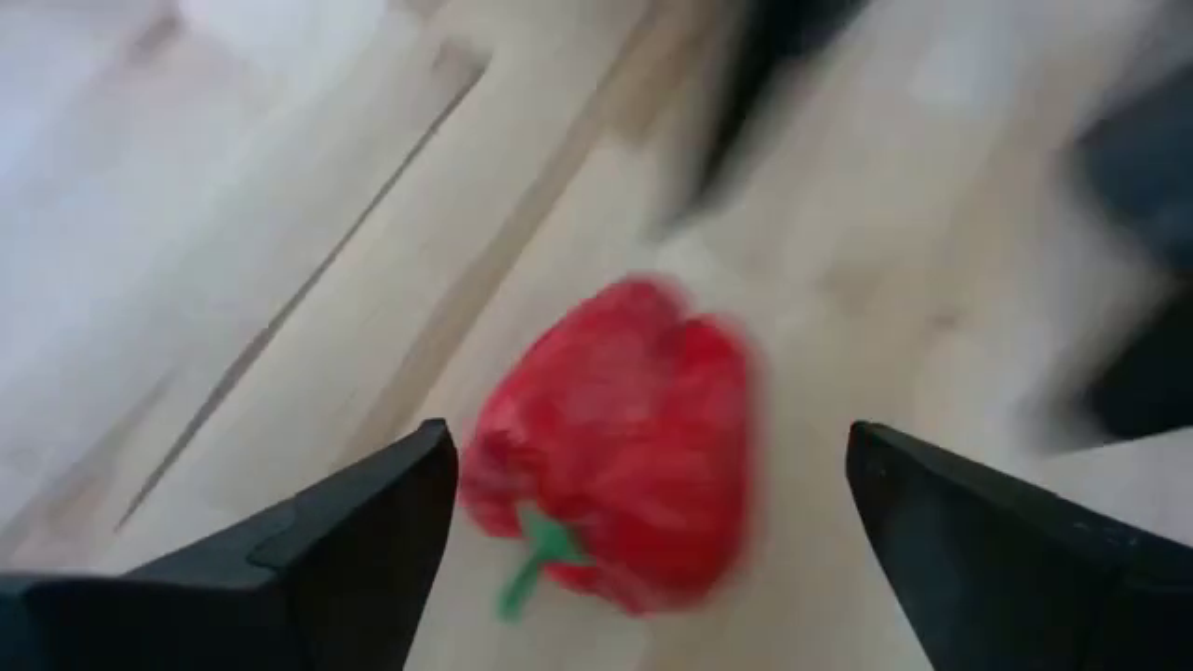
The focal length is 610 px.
Question: What's the camera's distance to the red pepper? Report lengths in centimeters.
Answer: The camera is separated from the red pepper by 11.4 cm.

Question: What does the red pepper measure across? Report lengths in centimeters.
Answer: To grasp the red pepper, the gripper must open about 5.6 cm.

